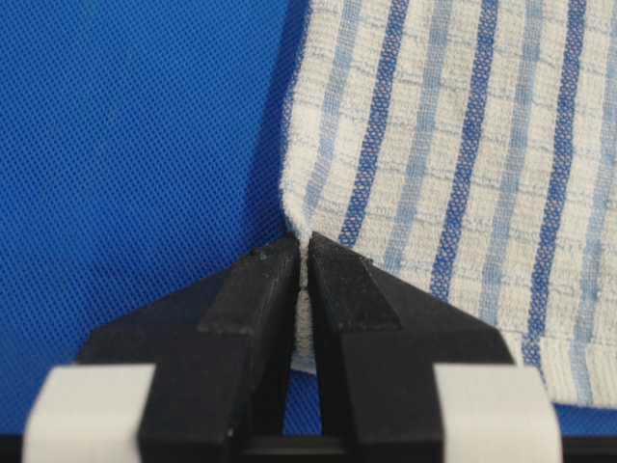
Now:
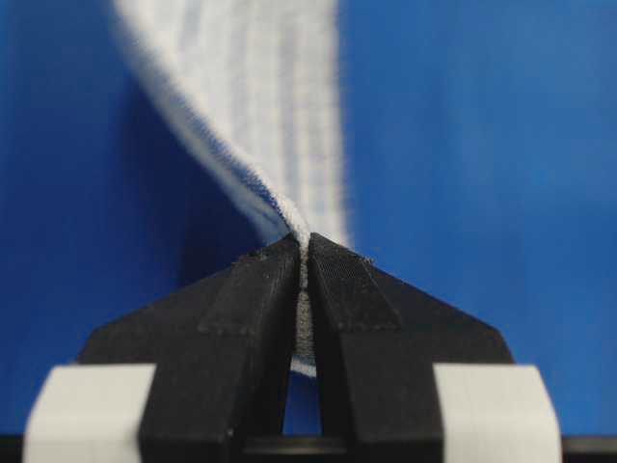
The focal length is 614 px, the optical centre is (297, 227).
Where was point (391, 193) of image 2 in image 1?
out of view
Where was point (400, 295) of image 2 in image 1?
on the gripper
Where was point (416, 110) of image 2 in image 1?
out of view
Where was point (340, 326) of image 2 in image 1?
on the gripper
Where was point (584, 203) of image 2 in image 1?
out of view
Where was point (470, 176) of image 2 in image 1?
out of view
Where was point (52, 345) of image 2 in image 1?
[202, 197]
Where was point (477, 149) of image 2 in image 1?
out of view
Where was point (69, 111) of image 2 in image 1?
out of view
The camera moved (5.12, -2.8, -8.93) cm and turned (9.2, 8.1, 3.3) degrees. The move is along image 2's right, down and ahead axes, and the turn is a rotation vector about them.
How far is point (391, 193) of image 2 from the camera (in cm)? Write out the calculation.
Match in image 1: out of view, so can't triangulate
Estimated depth ~ 30.4 cm
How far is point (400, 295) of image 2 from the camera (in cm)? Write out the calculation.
Match in image 1: it moves with the camera, so can't triangulate
Estimated depth ~ 10.9 cm
